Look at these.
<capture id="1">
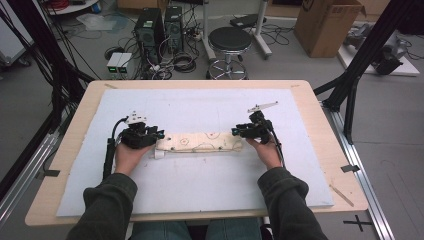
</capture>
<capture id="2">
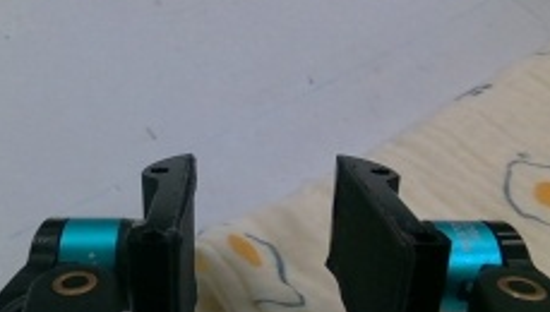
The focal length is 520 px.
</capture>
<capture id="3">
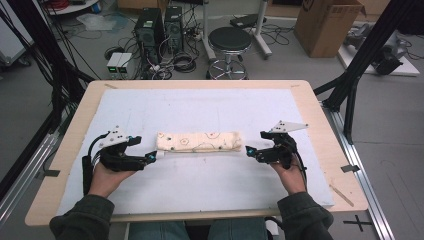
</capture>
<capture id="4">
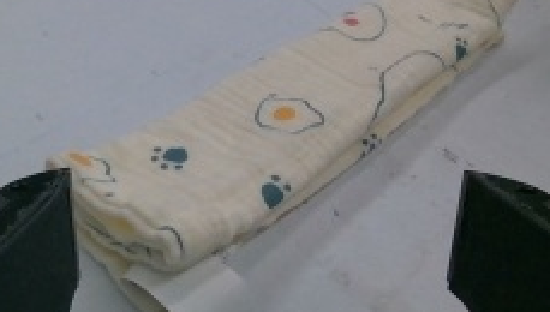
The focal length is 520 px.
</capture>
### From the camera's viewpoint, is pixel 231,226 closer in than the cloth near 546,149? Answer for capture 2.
Yes

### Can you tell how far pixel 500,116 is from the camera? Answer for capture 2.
17.7 centimetres

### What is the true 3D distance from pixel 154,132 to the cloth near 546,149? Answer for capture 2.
12.2 centimetres

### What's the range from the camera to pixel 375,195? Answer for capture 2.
8.9 centimetres

